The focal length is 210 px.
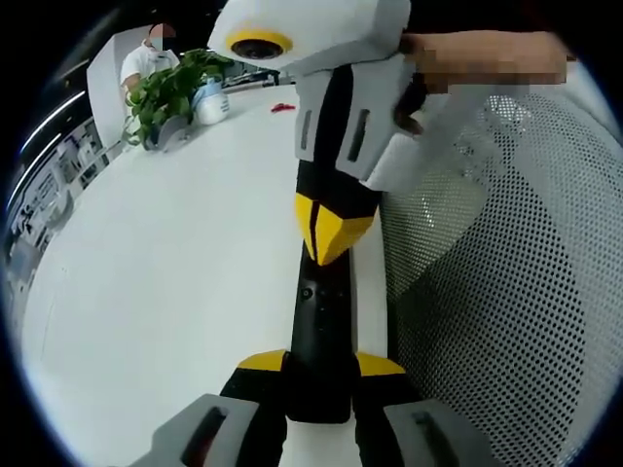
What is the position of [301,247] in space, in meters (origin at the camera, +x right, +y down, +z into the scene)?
(-0.018, -0.003, 0.180)

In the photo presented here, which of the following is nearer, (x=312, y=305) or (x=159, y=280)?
(x=312, y=305)

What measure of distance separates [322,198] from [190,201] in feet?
0.687

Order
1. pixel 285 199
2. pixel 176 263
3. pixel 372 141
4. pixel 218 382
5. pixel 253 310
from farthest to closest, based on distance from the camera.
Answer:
pixel 285 199, pixel 176 263, pixel 253 310, pixel 218 382, pixel 372 141

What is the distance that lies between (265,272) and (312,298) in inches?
2.19

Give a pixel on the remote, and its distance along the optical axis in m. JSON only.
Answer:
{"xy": [321, 341], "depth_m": 0.109}

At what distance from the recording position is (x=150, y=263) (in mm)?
167

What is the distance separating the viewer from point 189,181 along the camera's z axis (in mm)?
263

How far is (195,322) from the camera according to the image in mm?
134

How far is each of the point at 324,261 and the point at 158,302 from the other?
15.9cm

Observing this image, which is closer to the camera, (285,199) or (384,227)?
(384,227)

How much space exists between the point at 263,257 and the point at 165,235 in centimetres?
13.7

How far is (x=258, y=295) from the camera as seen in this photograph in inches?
5.98

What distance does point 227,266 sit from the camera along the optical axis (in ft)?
0.552

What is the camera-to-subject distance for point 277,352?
10.1cm

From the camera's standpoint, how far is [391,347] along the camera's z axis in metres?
0.133

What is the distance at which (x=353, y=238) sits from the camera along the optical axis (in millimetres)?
124

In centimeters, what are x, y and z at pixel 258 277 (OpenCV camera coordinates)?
(-5.2, 2.2, 16.1)
